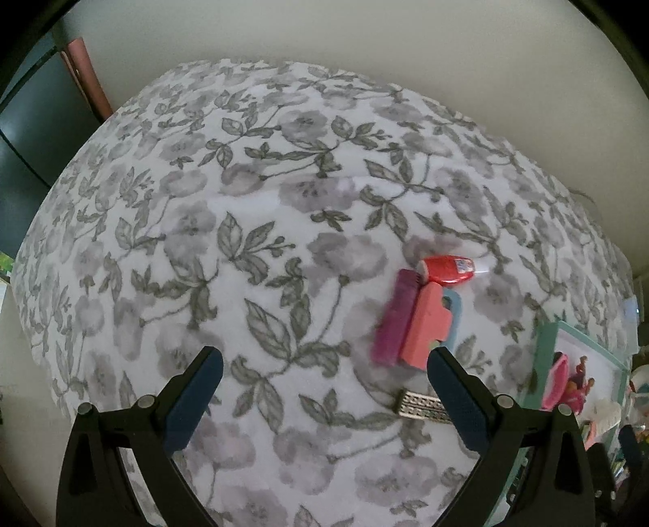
gripper aperture needed for the translucent purple lighter?
(A) 23 millimetres
(B) 43 millimetres
(A) 23 millimetres

